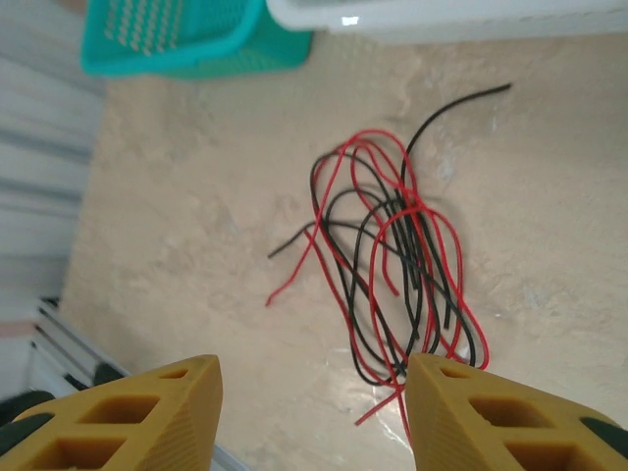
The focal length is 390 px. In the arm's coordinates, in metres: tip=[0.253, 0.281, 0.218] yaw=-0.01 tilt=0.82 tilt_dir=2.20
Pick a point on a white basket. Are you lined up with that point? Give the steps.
White basket: pixel (389, 20)
Going straight down, the gripper lands at: (475, 323)
Gap right in the image ≈ -0.016 m
Gap up in the image ≈ 0.166 m
Image right, in the arm's axes = (cos(yaw), sin(yaw)) = (cos(-0.01), sin(-0.01)) = (1.000, -0.010)
Image up, in the arm's axes = (-sin(yaw), cos(yaw)) = (0.010, 1.000)
Move = gap right * image right + gap up * image up = -0.016 * (1.000, -0.010) + 0.166 * (0.010, 1.000) = (-0.014, 0.166) m
Target = tip + move = (0.253, 0.281) + (-0.014, 0.166) = (0.239, 0.447) m
Distance to move = sqrt((-0.014)^2 + 0.166^2) = 0.167 m
Lined up (within 0.02 m)? 0.167 >= 0.02, so no
